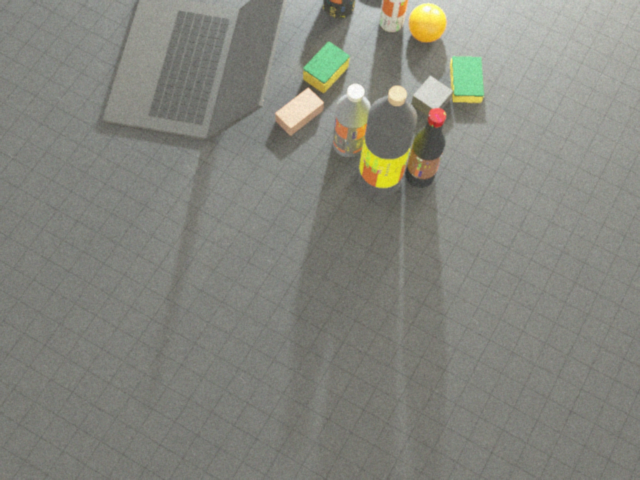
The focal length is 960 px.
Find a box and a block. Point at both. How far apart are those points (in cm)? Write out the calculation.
Box: pixel (431, 96), depth ≈ 195.5 cm
Block: pixel (299, 111), depth ≈ 193.5 cm
Gap in the image plane ≈ 27.1 cm
Depth gap = 195.5 - 193.5 = 2.0 cm
Straight-line distance = √(gap in the image plane² + depth gap²) = √(27.1² + 2.0²) = 27.2 cm
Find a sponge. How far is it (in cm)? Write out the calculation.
Location: (326, 67)
Edges: (311, 83), (341, 50)
Size in the image = √((341 - 311)² + (83 - 50)²) = 45 px
Actual size ≈ 9.5 cm
Depth = focal length · actual size / size in the image = 960 · 9.5 / 45 = 202.7 cm
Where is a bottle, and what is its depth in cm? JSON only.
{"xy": [351, 122], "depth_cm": 180.8}
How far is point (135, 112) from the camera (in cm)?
194.0
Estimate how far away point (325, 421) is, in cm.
171.7
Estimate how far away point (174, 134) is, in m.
1.929
